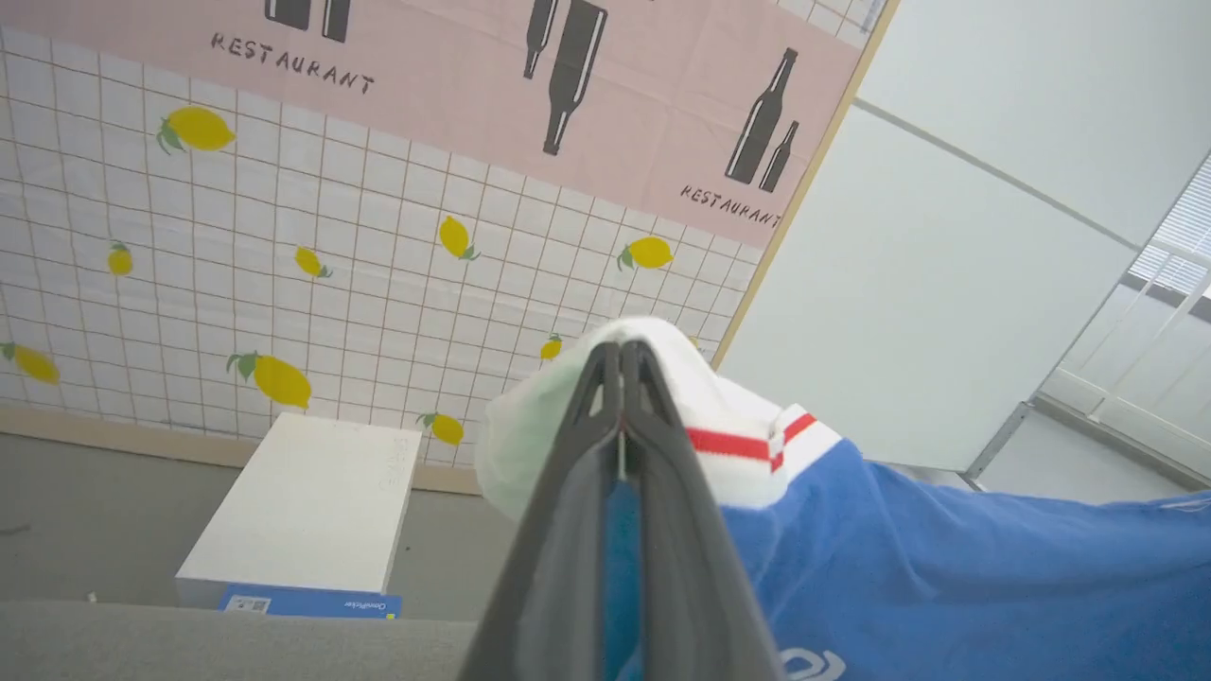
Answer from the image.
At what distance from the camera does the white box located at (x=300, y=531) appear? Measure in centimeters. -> 58.6 cm
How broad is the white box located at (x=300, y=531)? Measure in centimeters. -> 22.9 cm
